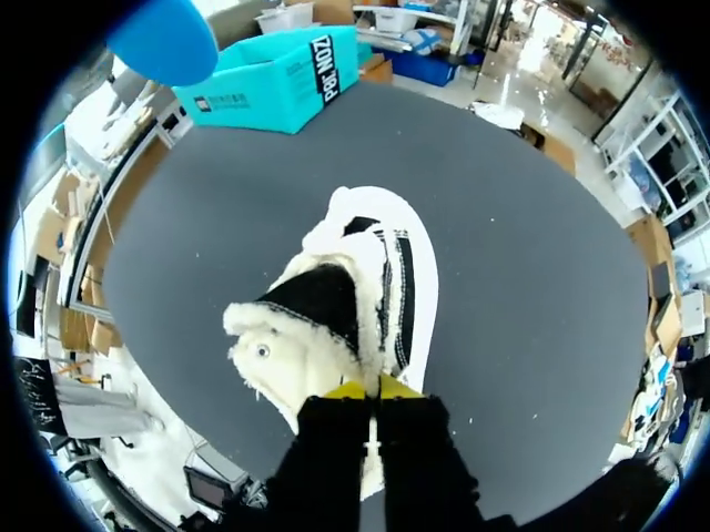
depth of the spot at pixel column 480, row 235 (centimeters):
26.4
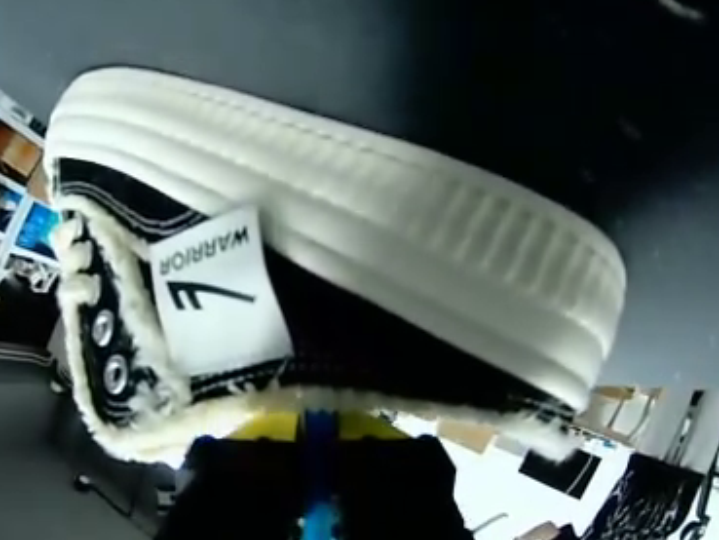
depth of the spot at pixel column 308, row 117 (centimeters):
9.3
